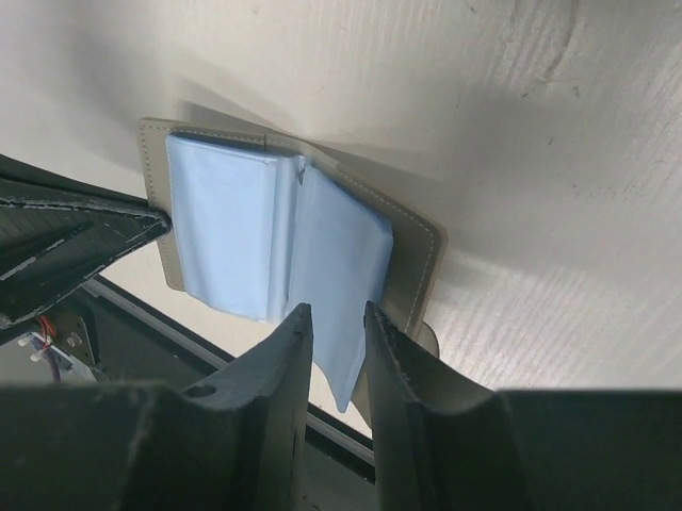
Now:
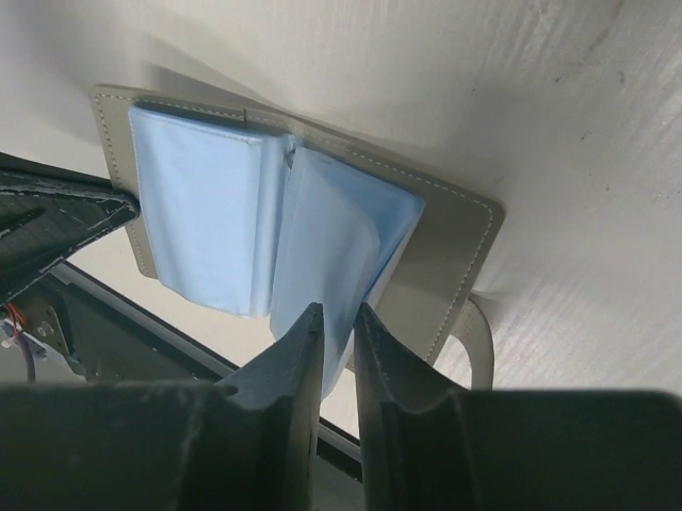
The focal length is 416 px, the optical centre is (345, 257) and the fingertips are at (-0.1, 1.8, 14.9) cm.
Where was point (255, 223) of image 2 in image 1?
[271, 233]
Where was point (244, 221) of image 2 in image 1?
[261, 229]
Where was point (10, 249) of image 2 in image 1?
[60, 257]
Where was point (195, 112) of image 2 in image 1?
[222, 138]
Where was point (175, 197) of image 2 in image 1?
[202, 210]
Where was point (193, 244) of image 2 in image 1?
[217, 250]
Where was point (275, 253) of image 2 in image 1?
[289, 262]
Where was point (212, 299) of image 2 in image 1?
[233, 306]
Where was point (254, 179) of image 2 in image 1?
[270, 194]
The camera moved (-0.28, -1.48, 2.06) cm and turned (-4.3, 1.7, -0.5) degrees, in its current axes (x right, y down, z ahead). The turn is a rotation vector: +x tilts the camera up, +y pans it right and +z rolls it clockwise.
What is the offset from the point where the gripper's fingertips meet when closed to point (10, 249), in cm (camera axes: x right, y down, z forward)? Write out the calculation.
Match in image 1: (60, 257)
Lens distortion: small
With the camera's turn undone = (60, 257) rotated by (4.3, -1.7, 0.5) degrees = (41, 223)
Parallax in x = 41 - 10 = 31 px
Pixels from centre = 41 - 345 = -304 px
Depth = (focal length · move right - pixels from centre · move ahead) / parallax = (416 · (-0.28) - (-304) · 2.06) / 31 = (-116.48 - (-626.24)) / 31 = 509.76 / 31 = 16.4 cm
Right of the camera ≈ -13.5 cm
Down from the camera ≈ -0.3 cm
Offset = (right, down, depth) - fingertips = (-13.5, -0.3, 16.4) - (-0.1, 1.8, 14.9) = (-13.4, -2.1, 1.5) cm
Would closing now pinch that exact spot? no
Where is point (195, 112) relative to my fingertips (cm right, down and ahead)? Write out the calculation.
Match in image 1: (222, 138)
Lens distortion: small, but the parallax is too slight for a reliable depth
Depth ≈ 16.0 cm
Right of the camera = (x - centre x) · depth / focal length = (195 - 345) · 16.0 / 416 = -5.8 cm
Down from the camera = (y - centre y) · depth / focal length = (112 - 257) · 16.0 / 416 = -5.6 cm
Offset = (right, down, depth) - fingertips = (-5.8, -5.6, 16.0) - (-0.1, 1.8, 14.9) = (-5.7, -7.4, 1.1) cm
Would closing now pinch that exact spot? no
